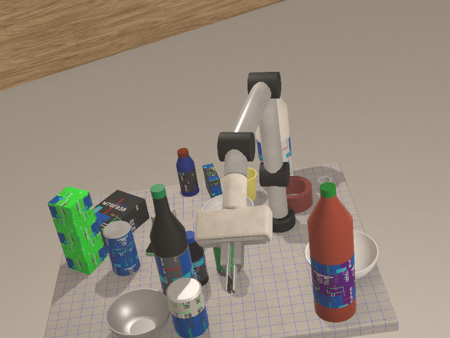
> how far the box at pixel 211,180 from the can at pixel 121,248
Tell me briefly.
Approximately 0.33m.
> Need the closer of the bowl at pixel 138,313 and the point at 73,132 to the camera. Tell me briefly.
The closer one is the bowl at pixel 138,313.
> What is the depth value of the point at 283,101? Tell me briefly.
Close to 1.75m.
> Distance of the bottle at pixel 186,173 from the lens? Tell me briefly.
Approximately 1.86m.
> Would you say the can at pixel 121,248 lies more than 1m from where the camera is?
Yes.
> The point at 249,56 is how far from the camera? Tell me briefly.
Roughly 4.78m from the viewpoint.
